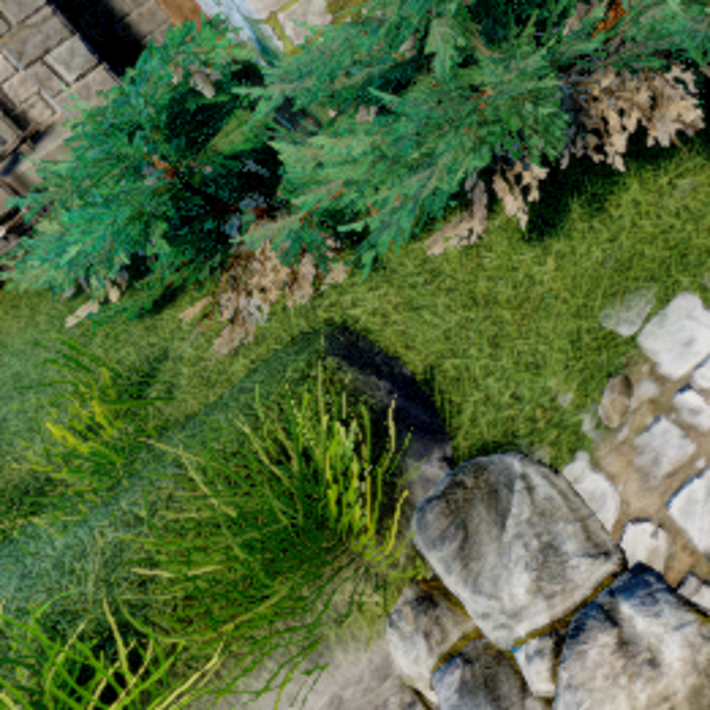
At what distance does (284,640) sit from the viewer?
301 centimetres

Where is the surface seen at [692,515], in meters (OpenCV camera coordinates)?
(1.00, 0.47, 2.46)

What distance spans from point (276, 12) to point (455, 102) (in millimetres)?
1681

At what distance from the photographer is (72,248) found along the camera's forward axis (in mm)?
4534

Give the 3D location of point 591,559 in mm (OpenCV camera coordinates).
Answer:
(753, 633, 2683)

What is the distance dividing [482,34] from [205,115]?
1967 mm

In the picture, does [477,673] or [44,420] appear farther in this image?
[44,420]

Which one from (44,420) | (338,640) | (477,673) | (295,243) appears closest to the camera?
(477,673)

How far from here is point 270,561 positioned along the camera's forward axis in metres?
3.41

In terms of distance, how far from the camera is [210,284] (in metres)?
4.82

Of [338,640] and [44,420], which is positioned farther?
[44,420]

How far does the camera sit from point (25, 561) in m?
4.16

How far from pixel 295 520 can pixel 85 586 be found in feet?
3.55

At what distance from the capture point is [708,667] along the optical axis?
7.24ft

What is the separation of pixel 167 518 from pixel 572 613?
5.83ft

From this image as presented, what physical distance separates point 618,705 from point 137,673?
71.4 inches

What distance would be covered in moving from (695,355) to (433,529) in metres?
1.12

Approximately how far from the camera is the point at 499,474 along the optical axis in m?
3.15

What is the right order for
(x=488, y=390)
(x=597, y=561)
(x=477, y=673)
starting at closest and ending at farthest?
(x=597, y=561)
(x=477, y=673)
(x=488, y=390)

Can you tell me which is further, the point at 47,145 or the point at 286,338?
the point at 47,145

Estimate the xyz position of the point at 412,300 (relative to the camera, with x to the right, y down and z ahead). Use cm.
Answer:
(29, -26, 406)

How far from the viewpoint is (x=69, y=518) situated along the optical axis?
4.13 meters

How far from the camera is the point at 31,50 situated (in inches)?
245
